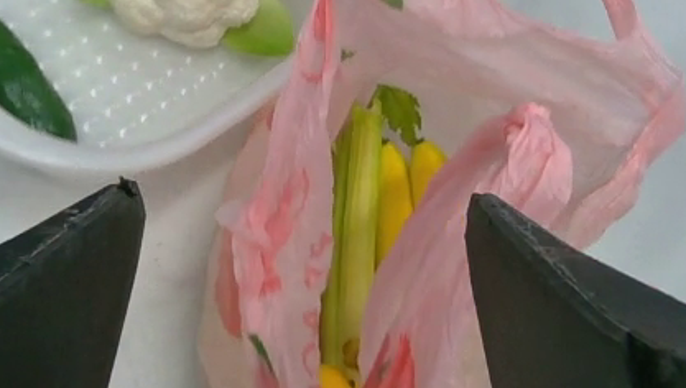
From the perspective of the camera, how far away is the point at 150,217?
19.33 inches

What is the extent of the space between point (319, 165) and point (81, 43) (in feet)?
0.91

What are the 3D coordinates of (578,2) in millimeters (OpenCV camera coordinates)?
(231, -188, 688)

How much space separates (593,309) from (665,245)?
62.7 centimetres

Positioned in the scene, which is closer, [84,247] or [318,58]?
[84,247]

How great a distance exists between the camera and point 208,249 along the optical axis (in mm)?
501

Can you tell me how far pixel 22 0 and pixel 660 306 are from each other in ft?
1.64

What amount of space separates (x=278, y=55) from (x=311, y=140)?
0.23 m

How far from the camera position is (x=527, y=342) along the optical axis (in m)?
0.11

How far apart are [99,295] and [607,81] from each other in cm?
29.6

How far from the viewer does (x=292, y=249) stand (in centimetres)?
30.8

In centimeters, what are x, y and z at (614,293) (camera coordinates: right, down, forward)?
(3.4, 1.2, 9.3)

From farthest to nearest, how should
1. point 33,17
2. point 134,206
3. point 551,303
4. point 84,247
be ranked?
point 33,17 → point 134,206 → point 84,247 → point 551,303

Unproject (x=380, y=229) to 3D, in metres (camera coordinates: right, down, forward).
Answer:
(0.026, 0.024, 0.503)

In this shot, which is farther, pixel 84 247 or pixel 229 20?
pixel 229 20

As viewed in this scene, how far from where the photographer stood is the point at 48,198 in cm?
46.8

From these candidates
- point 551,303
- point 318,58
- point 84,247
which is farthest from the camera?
point 318,58

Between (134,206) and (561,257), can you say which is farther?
(134,206)

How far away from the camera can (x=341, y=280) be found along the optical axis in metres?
0.48

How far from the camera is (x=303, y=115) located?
0.29 metres

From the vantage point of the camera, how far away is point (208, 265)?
0.50 m

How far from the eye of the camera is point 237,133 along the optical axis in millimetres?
528

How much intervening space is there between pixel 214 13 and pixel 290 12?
0.218 ft
